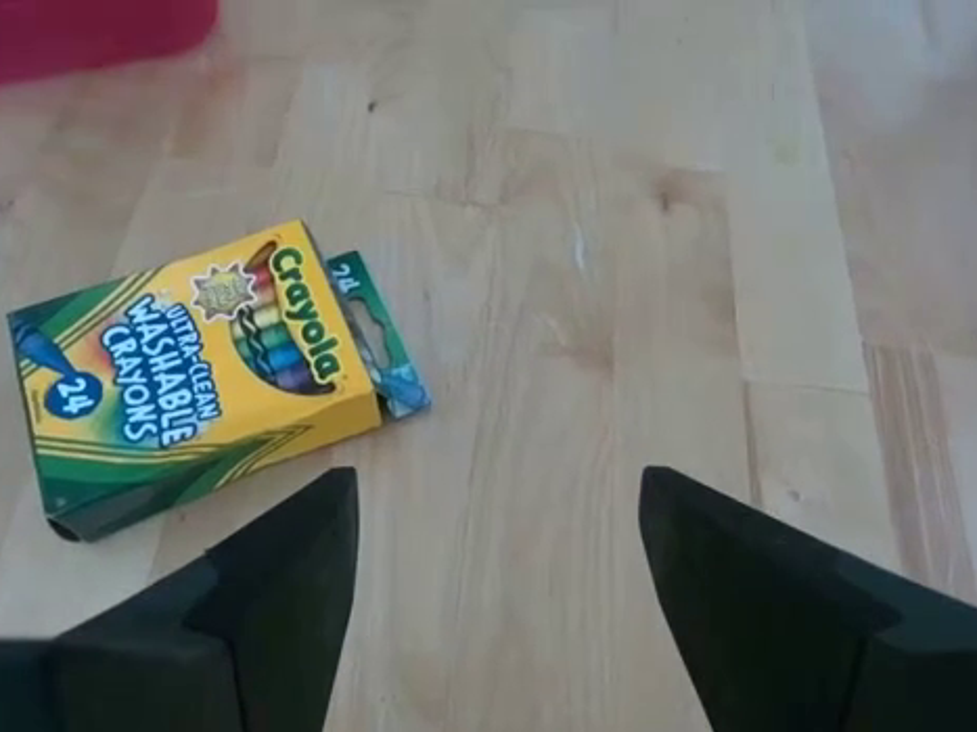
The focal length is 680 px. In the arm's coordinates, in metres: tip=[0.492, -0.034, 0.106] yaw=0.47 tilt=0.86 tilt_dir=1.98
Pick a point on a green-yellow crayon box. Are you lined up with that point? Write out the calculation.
Green-yellow crayon box: at (201, 369)
Spot straight below the gripper: (455, 617)
Gap right in the picture: about -0.078 m
Gap up in the picture: about 0.067 m
Picture right, in the arm's axes = (cos(yaw), sin(yaw)) = (cos(0.47), sin(0.47)) = (0.892, 0.453)
Picture up, in the arm's axes = (-sin(yaw), cos(yaw)) = (-0.453, 0.892)
Move = gap right * picture right + gap up * picture up = -0.078 * (0.892, 0.453) + 0.067 * (-0.453, 0.892) = (-0.100, 0.024) m
Goal = tip + move = (0.492, -0.034) + (-0.100, 0.024) = (0.392, -0.010) m
Length of the move = sqrt((-0.100)^2 + 0.024^2) = 0.103 m
Lined up (within 0.02 m)? 0.103 >= 0.02, so no
